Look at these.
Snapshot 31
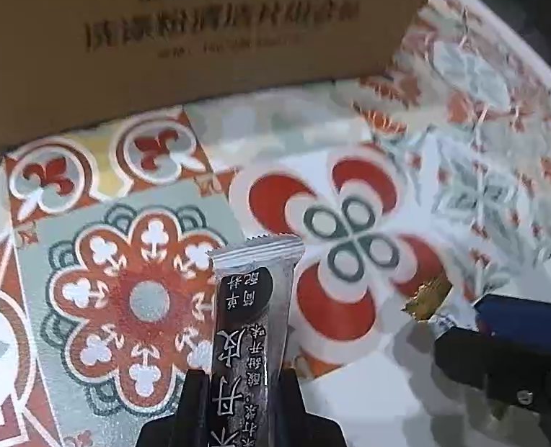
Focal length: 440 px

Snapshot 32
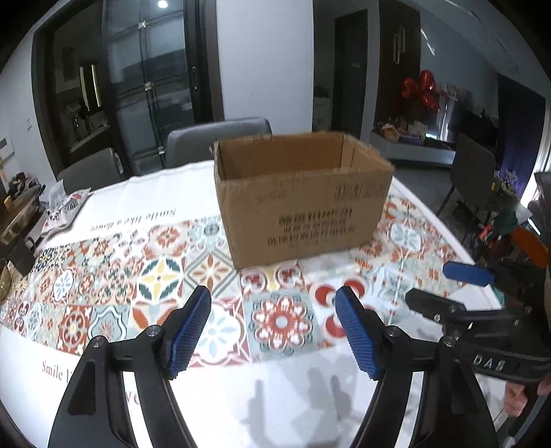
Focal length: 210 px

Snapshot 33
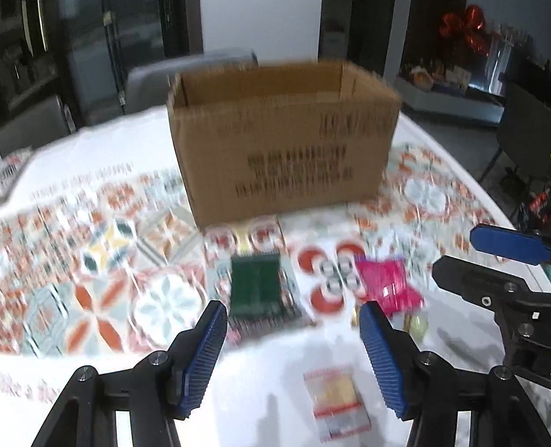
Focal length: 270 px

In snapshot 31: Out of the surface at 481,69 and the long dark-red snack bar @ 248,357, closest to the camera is the long dark-red snack bar @ 248,357.
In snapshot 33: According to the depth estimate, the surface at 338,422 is 17.4 cm from the camera.
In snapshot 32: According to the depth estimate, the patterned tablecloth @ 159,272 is 31.6 cm from the camera.
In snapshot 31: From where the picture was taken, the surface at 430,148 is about 24.4 cm away.
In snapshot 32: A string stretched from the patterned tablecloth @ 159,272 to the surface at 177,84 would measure 135.4 cm.
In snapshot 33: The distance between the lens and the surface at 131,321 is 23.8 cm.
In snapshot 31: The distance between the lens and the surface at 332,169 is 21.6 cm.
